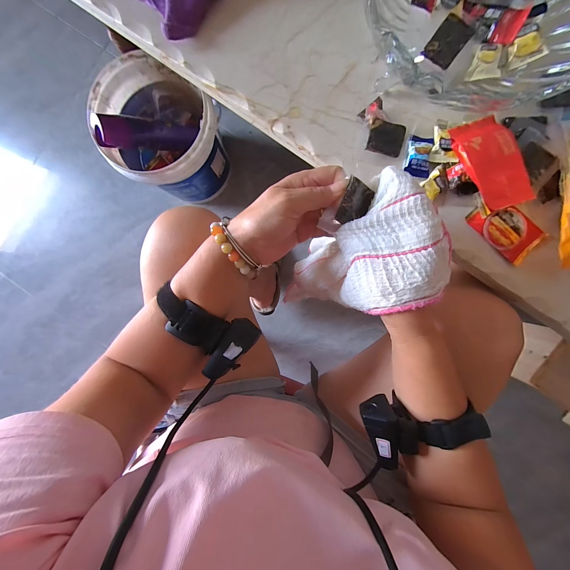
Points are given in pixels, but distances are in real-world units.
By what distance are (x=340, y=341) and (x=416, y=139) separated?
1.966 ft

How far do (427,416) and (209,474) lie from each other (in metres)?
0.200

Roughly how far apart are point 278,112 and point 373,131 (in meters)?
0.117

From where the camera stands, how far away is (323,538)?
0.150 meters

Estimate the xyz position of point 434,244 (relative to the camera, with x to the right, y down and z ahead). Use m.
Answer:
(0.122, -0.033, 0.202)

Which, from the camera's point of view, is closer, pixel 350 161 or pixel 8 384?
pixel 350 161

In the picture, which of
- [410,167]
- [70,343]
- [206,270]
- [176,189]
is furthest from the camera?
[70,343]

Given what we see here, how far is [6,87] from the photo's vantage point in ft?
2.393

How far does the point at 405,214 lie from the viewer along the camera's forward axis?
0.209m

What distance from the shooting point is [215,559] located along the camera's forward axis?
0.393ft

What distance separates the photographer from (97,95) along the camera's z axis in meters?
0.524

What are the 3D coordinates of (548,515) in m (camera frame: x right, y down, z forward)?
(0.775, 0.678, 0.730)

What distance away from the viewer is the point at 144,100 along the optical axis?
2.010 feet

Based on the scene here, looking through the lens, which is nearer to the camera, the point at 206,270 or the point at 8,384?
the point at 206,270

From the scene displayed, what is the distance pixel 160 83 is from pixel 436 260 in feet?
2.459

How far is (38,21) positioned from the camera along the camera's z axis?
0.733 m

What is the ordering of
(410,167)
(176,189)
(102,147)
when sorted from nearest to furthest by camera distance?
(410,167)
(102,147)
(176,189)

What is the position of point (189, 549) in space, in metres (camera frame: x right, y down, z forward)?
(-0.045, 0.124, 0.117)

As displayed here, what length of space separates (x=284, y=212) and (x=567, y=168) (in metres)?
0.279

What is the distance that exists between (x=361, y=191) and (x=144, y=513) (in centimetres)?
27.0

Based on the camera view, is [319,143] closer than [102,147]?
Yes

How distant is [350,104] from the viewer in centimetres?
29.8

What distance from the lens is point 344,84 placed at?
0.986 feet
